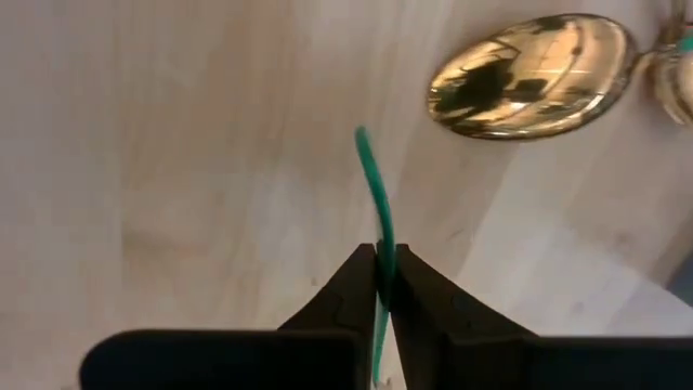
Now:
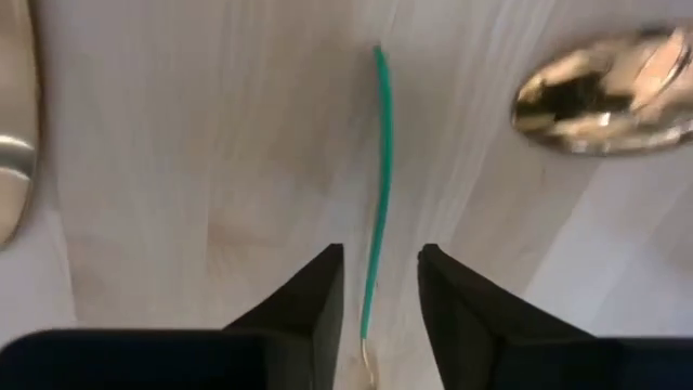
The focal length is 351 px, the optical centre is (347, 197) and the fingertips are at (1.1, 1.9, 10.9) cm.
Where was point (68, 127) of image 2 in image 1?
out of view
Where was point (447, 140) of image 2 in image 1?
[369, 131]
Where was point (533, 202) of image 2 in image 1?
[458, 186]
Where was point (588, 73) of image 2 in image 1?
[496, 61]
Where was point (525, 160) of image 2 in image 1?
[447, 147]
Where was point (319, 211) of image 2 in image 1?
[244, 211]
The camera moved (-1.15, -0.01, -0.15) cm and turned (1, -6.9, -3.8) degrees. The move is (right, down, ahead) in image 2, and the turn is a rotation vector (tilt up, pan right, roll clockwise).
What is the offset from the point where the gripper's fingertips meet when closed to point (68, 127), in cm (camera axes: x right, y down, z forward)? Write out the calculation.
Match in image 1: out of view, so can't triangulate
Estimated depth ≈ 10.7 cm
Right of the camera = (x - centre x) * depth / focal length = (68 - 347) * 10.7 / 351 = -8.5 cm
Down from the camera = (y - centre y) * depth / focal length = (127 - 197) * 10.7 / 351 = -2.1 cm
From the fingertips = (right, down, depth) - fingertips = (-8.5, -2.1, 10.7) - (1.1, 1.9, 10.9) = (-9.6, -4.0, -0.2) cm
Between the fingers? no
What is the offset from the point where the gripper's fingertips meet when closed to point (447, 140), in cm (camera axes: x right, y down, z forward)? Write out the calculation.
Match in image 1: (369, 131)
Lens distortion: small
Corrected for the turn = (369, 131) rotated by (-1, 6.9, 3.8) degrees = (416, 139)
Shift in x = 416 - 447 = -31 px
Pixels from centre = 416 - 347 = 69 px
Depth = (focal length * move right - pixels from centre * move ahead) / shift = (351 * (-1.15) - 69 * (-0.15)) / (-31) = (-403.65 - (-10.35)) / (-31) = -393.3 / (-31) = 12.7 cm
Right of the camera = (x - centre x) * depth / focal length = (447 - 347) * 12.7 / 351 = 3.6 cm
Down from the camera = (y - centre y) * depth / focal length = (140 - 197) * 12.7 / 351 = -2.1 cm
From the fingertips = (right, down, depth) - fingertips = (3.6, -2.1, 12.7) - (1.1, 1.9, 10.9) = (2.5, -4.0, 1.8) cm
Between the fingers? no
